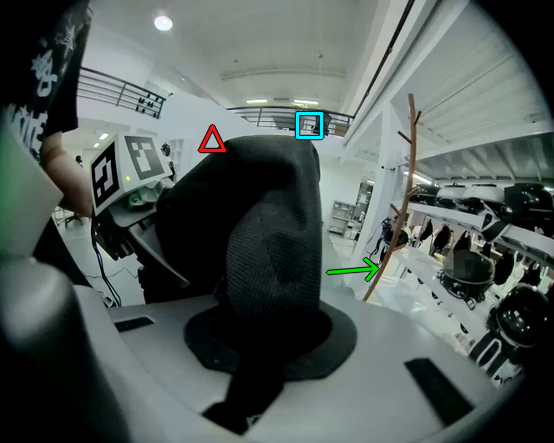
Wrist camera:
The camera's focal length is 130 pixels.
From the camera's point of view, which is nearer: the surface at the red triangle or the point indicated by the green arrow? the point indicated by the green arrow
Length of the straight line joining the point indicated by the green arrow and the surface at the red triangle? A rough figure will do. 416 cm
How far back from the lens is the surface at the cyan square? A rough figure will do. 375 cm
